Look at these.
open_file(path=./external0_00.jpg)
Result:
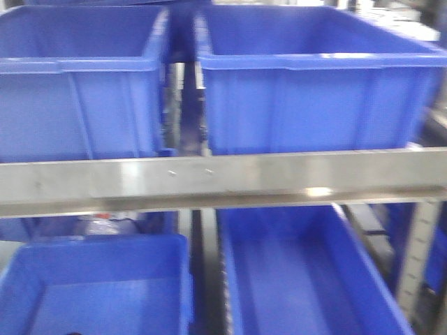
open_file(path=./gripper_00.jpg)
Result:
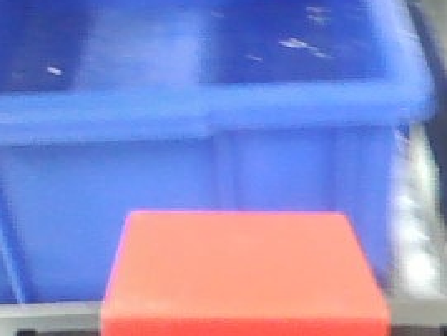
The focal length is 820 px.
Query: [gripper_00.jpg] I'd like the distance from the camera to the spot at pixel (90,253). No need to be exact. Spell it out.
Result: fifty-two centimetres
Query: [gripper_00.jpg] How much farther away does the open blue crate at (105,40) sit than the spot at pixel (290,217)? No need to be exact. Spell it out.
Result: seventy-one centimetres
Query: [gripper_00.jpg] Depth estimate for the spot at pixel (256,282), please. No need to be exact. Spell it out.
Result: twelve centimetres
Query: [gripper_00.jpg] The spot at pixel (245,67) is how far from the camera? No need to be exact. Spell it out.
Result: eighty centimetres
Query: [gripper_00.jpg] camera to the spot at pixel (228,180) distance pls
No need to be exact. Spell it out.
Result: forty-nine centimetres
